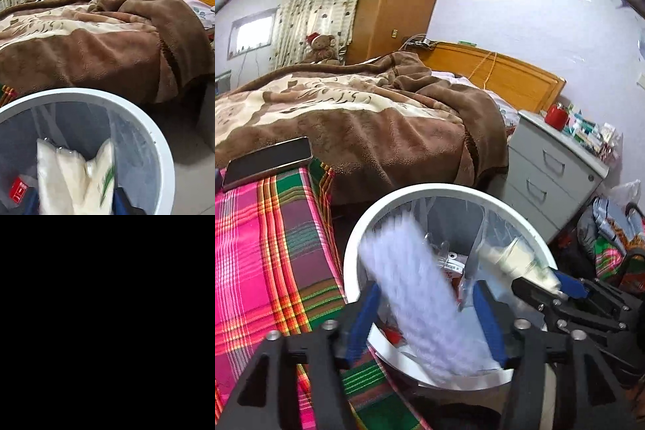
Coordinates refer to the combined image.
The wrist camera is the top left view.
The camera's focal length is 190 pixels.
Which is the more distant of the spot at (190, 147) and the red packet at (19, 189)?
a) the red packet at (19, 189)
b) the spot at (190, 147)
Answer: b
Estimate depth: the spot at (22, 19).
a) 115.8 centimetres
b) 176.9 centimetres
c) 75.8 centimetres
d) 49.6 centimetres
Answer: a
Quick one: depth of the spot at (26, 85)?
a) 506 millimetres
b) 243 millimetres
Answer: a
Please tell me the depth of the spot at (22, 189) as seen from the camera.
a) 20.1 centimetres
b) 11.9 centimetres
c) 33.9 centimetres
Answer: a
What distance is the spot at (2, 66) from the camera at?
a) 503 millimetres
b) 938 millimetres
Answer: a
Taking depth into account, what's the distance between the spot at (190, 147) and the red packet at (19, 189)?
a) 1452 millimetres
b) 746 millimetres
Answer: b
